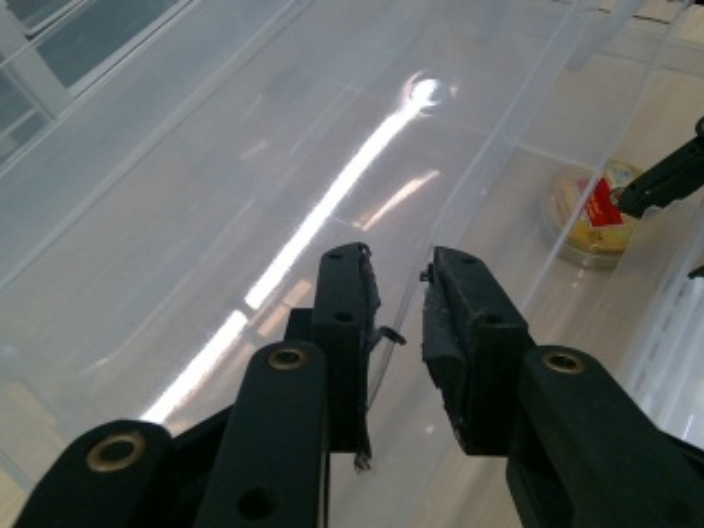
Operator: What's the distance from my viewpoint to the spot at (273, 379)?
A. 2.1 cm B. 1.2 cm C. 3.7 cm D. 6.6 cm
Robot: D.
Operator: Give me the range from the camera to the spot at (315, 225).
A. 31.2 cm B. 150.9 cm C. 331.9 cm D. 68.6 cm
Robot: A.
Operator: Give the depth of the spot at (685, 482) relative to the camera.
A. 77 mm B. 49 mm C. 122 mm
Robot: B.
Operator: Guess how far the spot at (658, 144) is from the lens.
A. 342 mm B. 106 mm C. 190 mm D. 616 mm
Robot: A.
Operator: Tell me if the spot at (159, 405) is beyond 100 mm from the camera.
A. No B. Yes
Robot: B.
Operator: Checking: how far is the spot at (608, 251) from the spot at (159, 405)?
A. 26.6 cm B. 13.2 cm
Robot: A.
